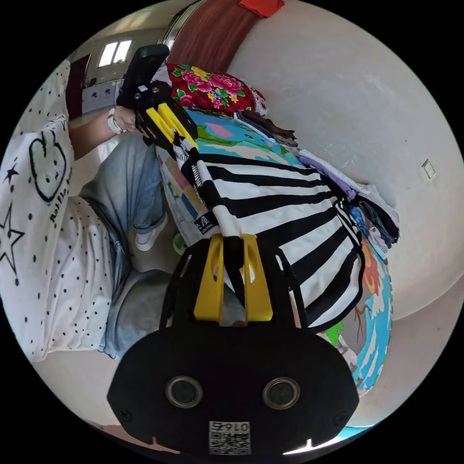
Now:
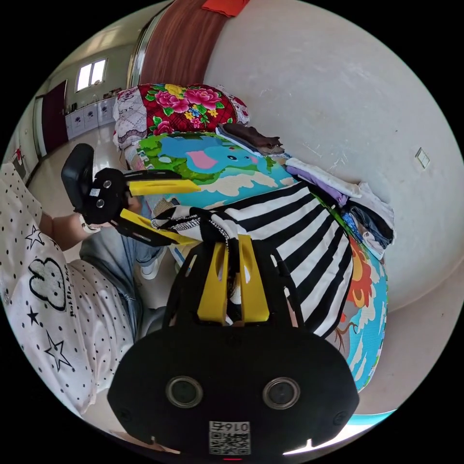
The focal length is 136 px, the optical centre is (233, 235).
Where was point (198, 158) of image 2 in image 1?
[217, 129]
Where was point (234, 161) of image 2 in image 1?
[250, 139]
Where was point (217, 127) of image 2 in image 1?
[236, 112]
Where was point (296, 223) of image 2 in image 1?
[310, 195]
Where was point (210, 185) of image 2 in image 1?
[227, 147]
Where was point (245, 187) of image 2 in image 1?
[261, 157]
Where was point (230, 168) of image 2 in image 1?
[247, 142]
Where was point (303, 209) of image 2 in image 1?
[316, 188]
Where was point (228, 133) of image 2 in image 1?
[246, 119]
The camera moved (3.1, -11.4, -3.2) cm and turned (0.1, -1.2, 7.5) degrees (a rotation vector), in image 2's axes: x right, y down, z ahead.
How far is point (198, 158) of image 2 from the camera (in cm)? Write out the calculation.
Match in image 1: (217, 129)
Lens distortion: too large to triangulate
Depth ~ 50.7 cm
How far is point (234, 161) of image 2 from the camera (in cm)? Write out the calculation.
Match in image 1: (250, 139)
Lens distortion: too large to triangulate
Depth ~ 57.5 cm
